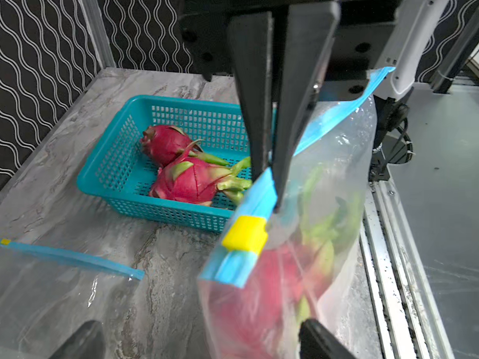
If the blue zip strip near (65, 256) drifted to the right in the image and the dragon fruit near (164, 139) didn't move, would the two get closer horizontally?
Yes
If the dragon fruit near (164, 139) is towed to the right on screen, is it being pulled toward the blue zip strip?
No
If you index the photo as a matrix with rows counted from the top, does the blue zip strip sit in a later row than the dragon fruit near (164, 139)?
Yes
